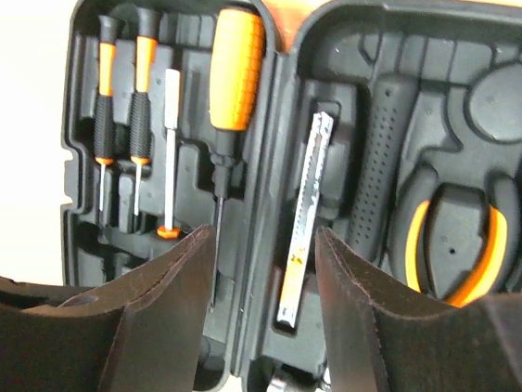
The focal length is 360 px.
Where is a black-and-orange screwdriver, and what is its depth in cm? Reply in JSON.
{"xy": [147, 16], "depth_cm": 21.3}
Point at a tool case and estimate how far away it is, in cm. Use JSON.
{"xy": [451, 97], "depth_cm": 18.2}
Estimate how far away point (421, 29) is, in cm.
17.8
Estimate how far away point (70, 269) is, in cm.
26.7
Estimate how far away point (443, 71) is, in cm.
18.7
